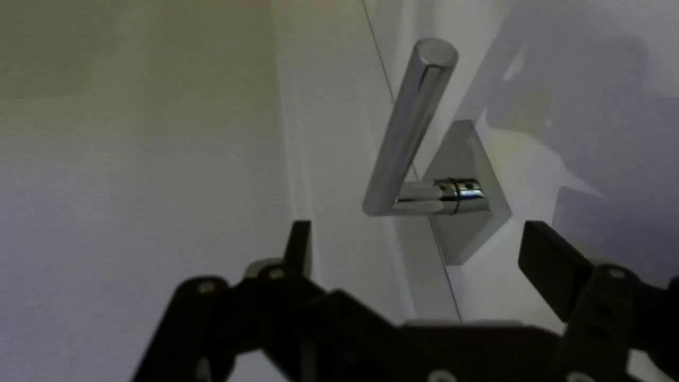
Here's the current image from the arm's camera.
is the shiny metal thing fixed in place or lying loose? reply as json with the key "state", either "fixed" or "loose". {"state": "fixed"}
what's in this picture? a shiny metal lever handle with a square backplate on a pale surface, with a robot's black gripper fingers at the bottom of the view.
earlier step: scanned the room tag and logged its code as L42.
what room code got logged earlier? the room code logged was L42.
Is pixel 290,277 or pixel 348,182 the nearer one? pixel 290,277
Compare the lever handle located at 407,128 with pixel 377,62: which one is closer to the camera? lever handle located at 407,128
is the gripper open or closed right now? the gripper is open.
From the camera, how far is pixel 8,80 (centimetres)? 49.9
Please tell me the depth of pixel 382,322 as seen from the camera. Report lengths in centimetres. 8.9
